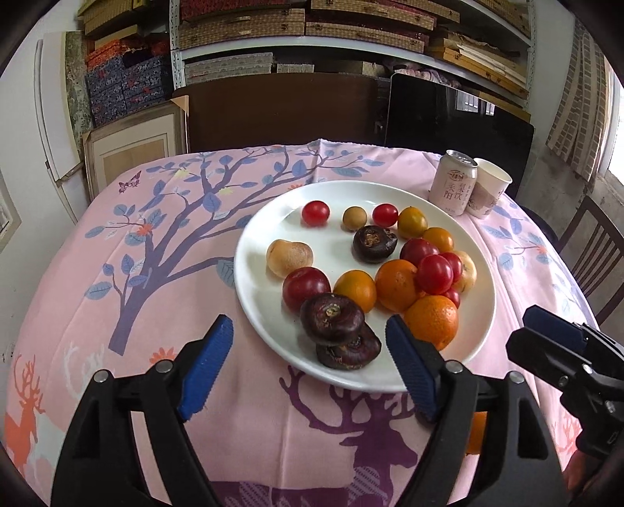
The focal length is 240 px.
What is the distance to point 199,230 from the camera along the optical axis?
27.3 cm

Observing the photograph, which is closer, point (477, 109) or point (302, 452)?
point (302, 452)

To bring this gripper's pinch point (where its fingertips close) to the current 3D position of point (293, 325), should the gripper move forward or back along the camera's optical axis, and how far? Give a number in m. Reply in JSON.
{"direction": "forward", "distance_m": 0.058}

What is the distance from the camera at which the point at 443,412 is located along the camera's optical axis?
52 millimetres

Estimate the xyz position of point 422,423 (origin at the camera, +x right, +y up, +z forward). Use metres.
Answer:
(0.087, -0.126, 0.135)

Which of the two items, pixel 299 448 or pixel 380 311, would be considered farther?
pixel 380 311

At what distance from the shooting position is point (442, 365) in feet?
0.234

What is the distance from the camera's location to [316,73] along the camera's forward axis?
0.773 metres

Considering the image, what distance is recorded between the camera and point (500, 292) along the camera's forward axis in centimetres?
22.0

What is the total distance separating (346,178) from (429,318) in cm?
27.9

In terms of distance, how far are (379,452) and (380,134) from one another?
1.105 m

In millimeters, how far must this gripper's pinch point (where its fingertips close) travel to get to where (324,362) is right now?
42

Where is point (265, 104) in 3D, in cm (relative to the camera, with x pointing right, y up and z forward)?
(-18.1, 63.8, 84.7)

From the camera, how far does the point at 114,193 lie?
0.351 m

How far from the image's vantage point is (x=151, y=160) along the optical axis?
851 millimetres

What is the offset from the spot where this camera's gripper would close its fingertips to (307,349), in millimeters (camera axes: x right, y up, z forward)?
(0, -34, 39)

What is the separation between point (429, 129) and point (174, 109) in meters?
1.106

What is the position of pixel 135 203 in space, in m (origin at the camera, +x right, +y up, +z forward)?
(-0.293, 0.090, 0.323)

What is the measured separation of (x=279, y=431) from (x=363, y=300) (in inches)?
4.54

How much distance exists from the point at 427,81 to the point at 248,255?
103.1 cm

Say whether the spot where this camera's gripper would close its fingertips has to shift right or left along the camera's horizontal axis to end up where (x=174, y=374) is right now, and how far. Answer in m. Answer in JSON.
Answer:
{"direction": "left", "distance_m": 0.046}

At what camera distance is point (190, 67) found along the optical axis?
2.337 feet

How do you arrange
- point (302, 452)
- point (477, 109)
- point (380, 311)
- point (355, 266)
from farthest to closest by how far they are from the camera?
point (477, 109) > point (355, 266) > point (380, 311) > point (302, 452)

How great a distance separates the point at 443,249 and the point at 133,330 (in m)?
0.317

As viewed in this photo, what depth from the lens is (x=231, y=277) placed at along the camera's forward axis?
228 millimetres

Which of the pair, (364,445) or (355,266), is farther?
(355,266)

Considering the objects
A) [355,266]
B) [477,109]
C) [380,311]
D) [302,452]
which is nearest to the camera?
[302,452]
